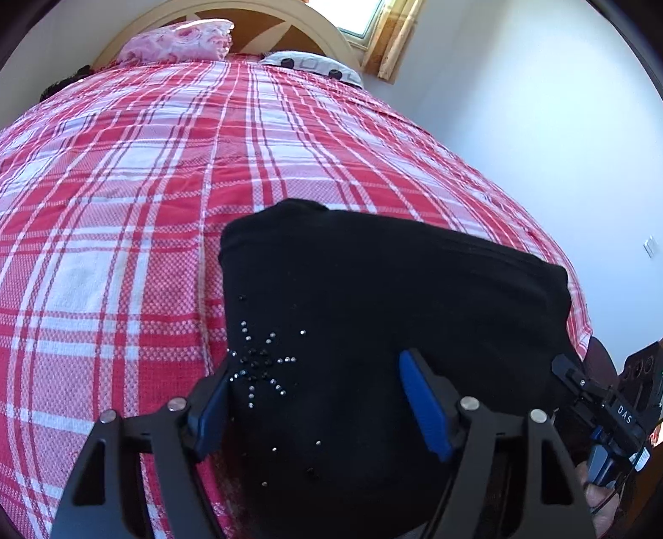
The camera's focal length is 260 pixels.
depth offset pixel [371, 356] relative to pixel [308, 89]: -549 millimetres.
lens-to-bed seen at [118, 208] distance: 142 millimetres.
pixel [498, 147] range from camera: 1386 millimetres.
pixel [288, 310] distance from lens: 106 millimetres.
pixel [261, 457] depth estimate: 74 millimetres.
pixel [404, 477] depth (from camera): 74 millimetres.
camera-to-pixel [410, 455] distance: 80 millimetres.
